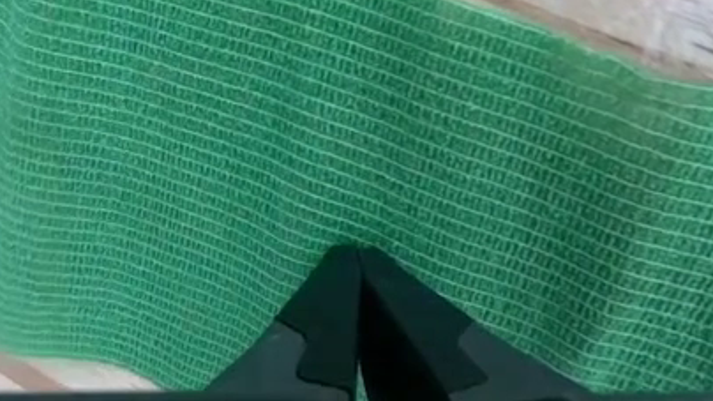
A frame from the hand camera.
<question>How far forward must the end effector still travel before its fingertips come level with the flat strip seen at [172, 119]?</question>
<answer>1.1 centimeters</answer>
<question>Does the flat strip seen at [172, 119] lie on the left-hand or right-hand side of the gripper?
[1] left
[2] right</question>
<answer>[1]</answer>
<question>Vertical misalignment, gripper frame, to the flat strip seen at [172, 119]: how much and which way?
[1] down: 2.7 centimeters
[2] up: 2.7 centimeters</question>
<answer>[2]</answer>
